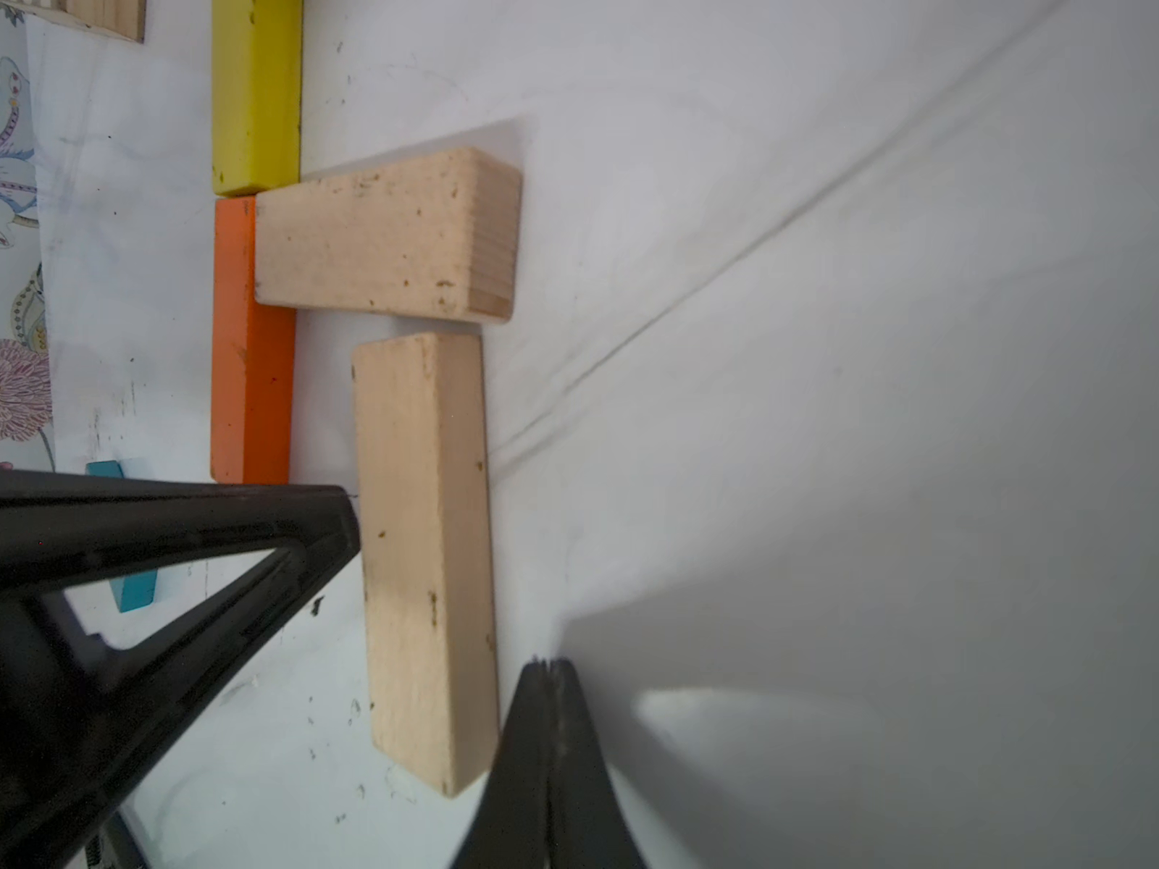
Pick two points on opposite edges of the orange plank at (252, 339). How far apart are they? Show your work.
True span ~ 2.7 cm
Edges: (213, 339), (294, 341)
Span in pixels = sqrt((294 - 213)**2 + (341 - 339)**2) = 81 px
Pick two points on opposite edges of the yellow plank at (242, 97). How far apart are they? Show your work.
True span ~ 2.7 cm
Edges: (212, 97), (300, 97)
Span in pixels = 300 - 212 = 88 px
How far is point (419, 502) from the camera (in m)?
0.097
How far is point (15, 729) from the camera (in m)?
0.077
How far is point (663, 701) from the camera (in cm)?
8.6
